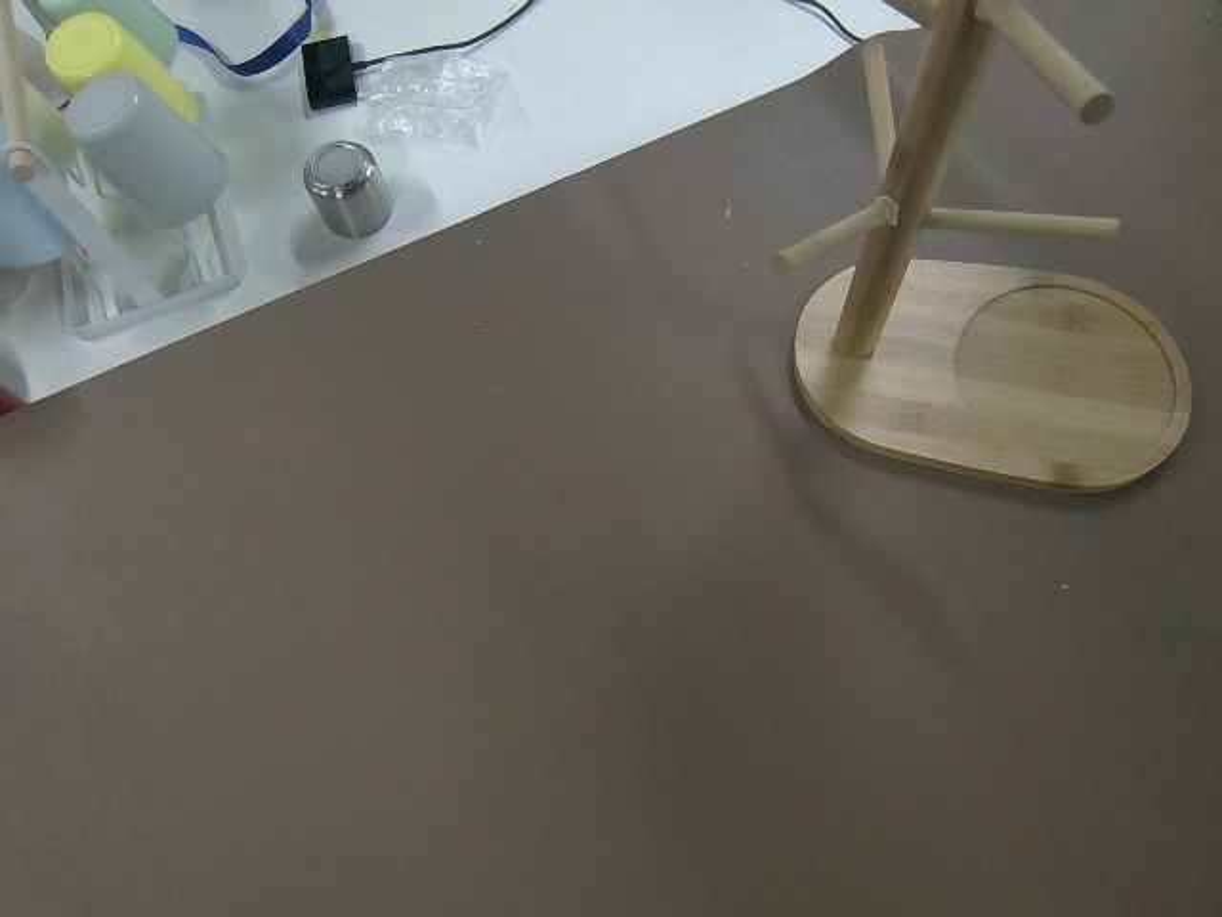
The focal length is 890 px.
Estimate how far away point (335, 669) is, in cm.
47.1
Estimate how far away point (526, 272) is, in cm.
56.5
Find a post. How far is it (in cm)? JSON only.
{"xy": [957, 56], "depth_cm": 32.2}
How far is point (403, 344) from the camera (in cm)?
54.9
